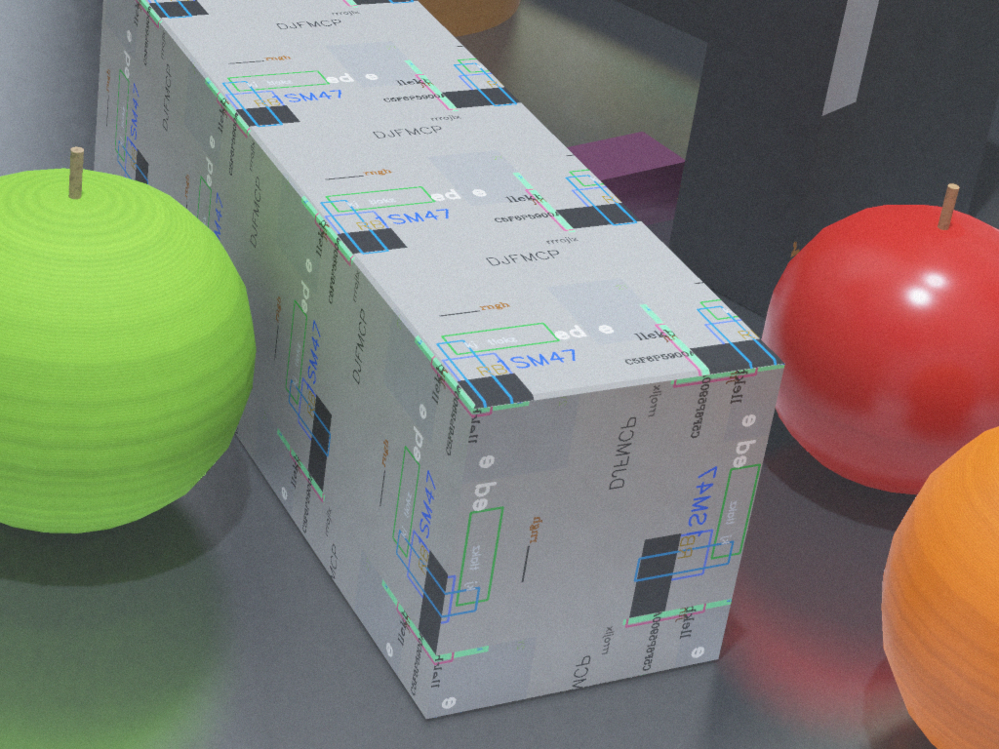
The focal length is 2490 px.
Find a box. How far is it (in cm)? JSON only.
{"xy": [452, 344], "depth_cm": 45.3}
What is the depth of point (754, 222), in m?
0.619
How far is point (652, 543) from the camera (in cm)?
47.5
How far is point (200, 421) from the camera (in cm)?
48.5
